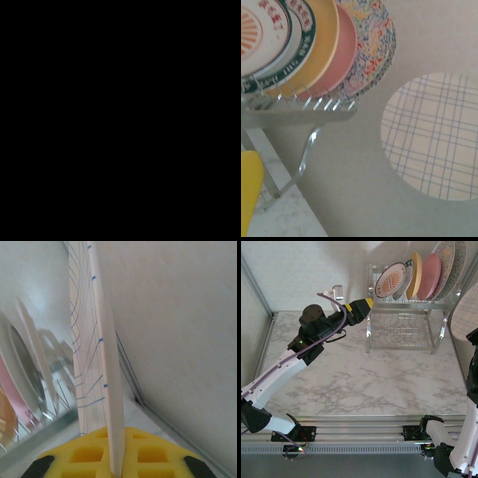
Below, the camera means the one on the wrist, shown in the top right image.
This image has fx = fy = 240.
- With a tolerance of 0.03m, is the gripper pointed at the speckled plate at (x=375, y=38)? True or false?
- False.
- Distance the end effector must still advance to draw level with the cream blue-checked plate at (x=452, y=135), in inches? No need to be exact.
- 11in or so.
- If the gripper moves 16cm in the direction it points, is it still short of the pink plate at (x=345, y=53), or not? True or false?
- True.
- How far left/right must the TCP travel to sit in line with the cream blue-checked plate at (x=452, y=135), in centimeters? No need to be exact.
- Around 14cm right.
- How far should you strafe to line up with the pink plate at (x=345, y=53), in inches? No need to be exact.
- It comes to 2in left.
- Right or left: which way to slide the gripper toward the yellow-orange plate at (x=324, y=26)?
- From what I can see, left.
